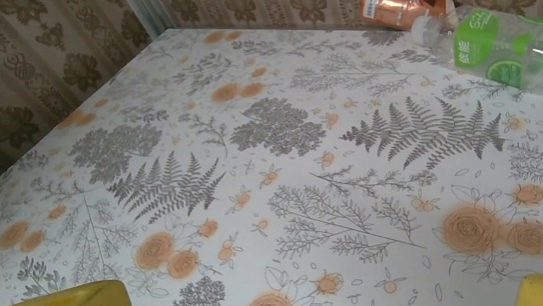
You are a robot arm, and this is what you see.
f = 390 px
The gripper stays where it is. In which sideways direction in the picture should the orange-brown labelled bottle @ (395, 3) be moved to line up with it?
a: right
b: left
=> b: left
Across the image, toward the orange-brown labelled bottle @ (395, 3), which way does the green label @ (495, 43) need to go? Left or right?
a: left
b: right
=> a: left
